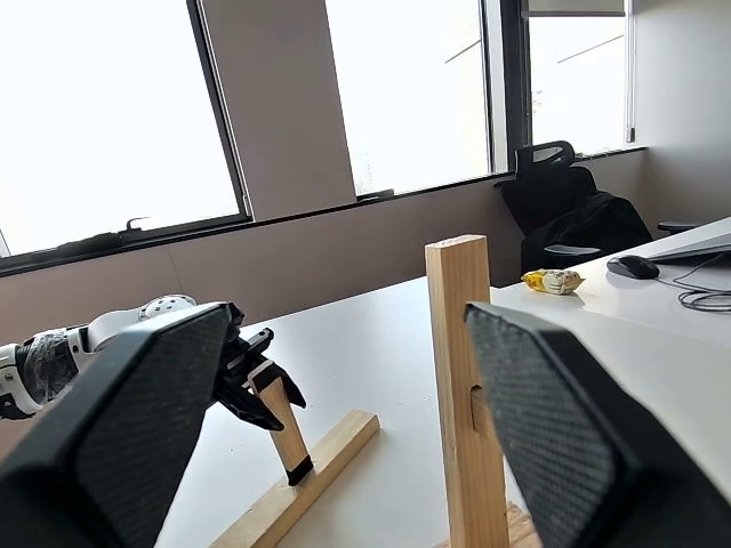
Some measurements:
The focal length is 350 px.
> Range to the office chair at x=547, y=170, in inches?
63.5 inches
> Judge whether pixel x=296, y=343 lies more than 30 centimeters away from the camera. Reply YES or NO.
YES
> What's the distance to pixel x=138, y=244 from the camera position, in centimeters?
126.4 centimeters
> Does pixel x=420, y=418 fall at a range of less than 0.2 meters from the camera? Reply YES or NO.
NO
